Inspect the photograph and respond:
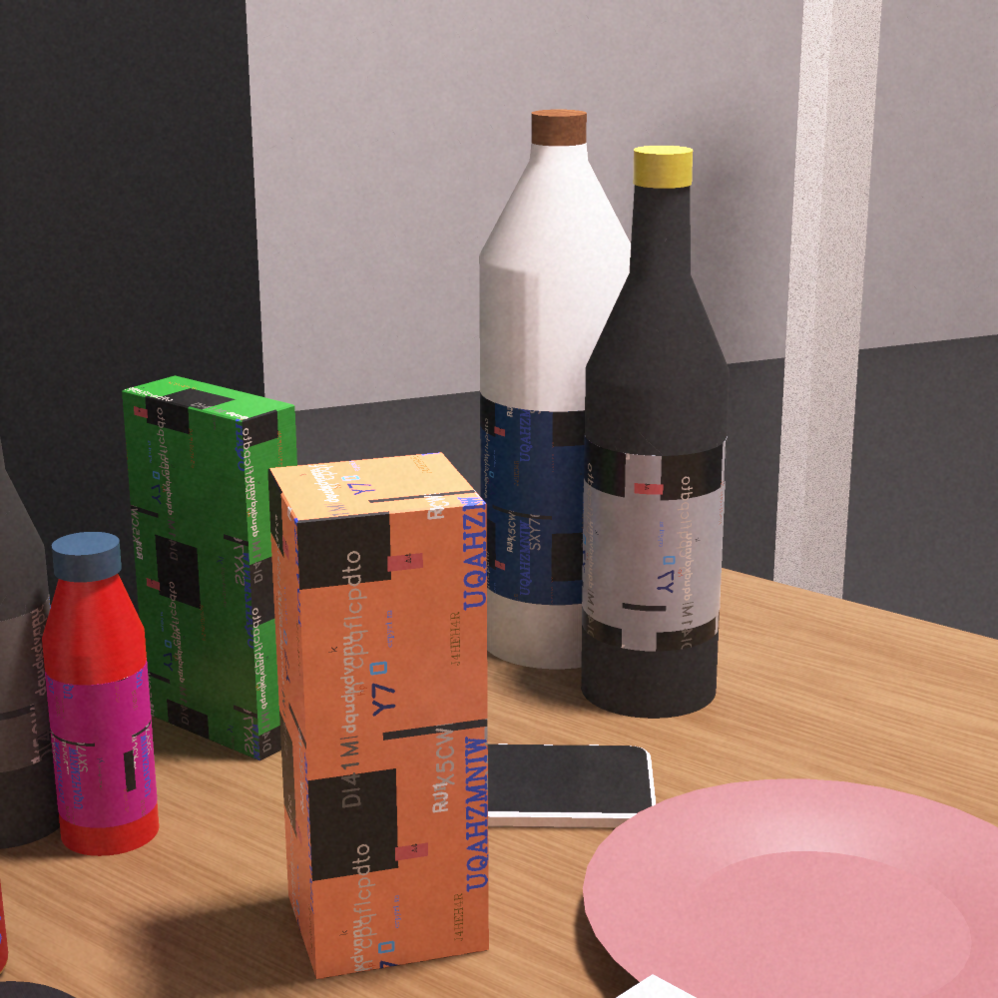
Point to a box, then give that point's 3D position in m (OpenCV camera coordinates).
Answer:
(382, 709), at (-0.046, 0.083, 0.702)

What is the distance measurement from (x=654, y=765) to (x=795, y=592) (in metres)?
0.258

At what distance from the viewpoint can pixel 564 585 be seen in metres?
1.005

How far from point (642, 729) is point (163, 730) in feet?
0.844

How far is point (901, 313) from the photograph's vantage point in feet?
14.468

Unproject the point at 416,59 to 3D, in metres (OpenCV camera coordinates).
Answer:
(-0.175, -0.934, 3.758)

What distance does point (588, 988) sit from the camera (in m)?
0.728

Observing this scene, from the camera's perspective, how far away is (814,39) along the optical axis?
210.5 centimetres

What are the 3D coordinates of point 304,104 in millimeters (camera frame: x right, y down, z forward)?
(-406, -826, 3701)

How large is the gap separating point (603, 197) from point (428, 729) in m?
0.373

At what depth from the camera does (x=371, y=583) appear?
684 mm

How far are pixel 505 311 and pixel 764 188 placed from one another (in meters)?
3.316

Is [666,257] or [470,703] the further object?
[666,257]

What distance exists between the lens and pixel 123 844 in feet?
2.719

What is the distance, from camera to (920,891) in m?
0.789

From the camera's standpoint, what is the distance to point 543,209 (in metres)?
0.952

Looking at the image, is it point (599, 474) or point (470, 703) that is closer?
point (470, 703)
